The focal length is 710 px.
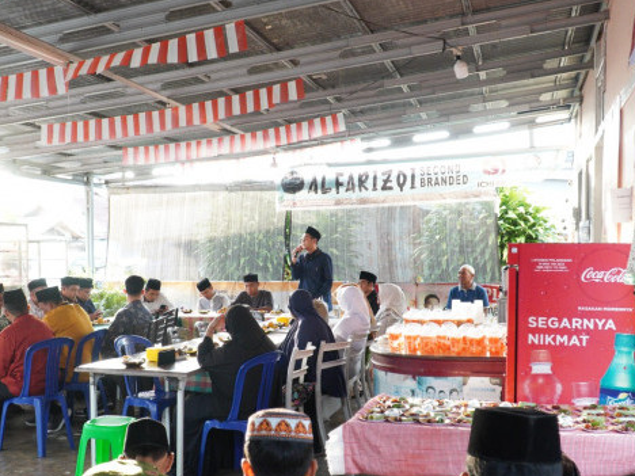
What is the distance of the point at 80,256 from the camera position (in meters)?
14.8

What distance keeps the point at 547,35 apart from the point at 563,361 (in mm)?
5726

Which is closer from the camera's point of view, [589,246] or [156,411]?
[589,246]

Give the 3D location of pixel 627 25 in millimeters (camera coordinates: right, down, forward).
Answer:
(2233, -1537, 5427)

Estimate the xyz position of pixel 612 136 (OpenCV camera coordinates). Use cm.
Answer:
(240, -83, 608)

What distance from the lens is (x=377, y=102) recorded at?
9.77 m

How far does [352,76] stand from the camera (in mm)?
9284

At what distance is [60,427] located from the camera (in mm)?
6335

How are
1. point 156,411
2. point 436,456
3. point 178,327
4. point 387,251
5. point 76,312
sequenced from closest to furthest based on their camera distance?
point 436,456, point 156,411, point 76,312, point 178,327, point 387,251

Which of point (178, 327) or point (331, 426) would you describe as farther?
point (178, 327)

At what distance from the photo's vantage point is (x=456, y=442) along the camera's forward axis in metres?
3.27

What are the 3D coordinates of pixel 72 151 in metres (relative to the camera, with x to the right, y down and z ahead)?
(-4.32, -1.54, 12.31)

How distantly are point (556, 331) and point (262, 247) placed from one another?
31.3 feet

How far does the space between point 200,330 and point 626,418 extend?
6041 millimetres

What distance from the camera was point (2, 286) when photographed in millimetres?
7200

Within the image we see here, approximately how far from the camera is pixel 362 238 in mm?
12284

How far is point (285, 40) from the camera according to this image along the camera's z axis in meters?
7.59

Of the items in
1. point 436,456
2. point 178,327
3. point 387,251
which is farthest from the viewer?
point 387,251

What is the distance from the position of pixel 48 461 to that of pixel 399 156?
28.4 ft

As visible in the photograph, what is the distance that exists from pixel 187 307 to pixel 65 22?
7.81m

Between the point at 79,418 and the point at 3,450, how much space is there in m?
1.21

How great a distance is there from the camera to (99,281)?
44.7 ft

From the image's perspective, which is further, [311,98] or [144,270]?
[144,270]
